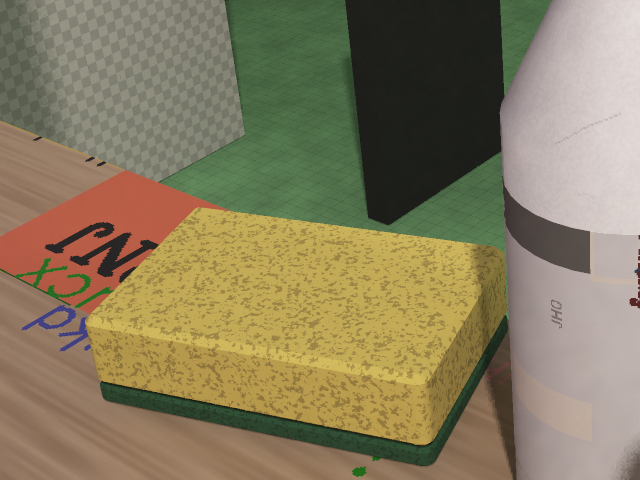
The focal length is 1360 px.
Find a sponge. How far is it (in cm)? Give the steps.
Position in the image: (305, 331)
Edges: (97, 308), (490, 360)
Size in the image = sqrt((490 - 97)**2 + (360 - 308)**2) = 396 px
True size ~ 11.2 cm
Depth = focal length * true size / size in the image = 1360 * 11.2 / 396 = 38.5 cm
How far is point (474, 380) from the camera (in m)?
0.38
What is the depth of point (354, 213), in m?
1.73
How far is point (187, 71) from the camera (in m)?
1.83
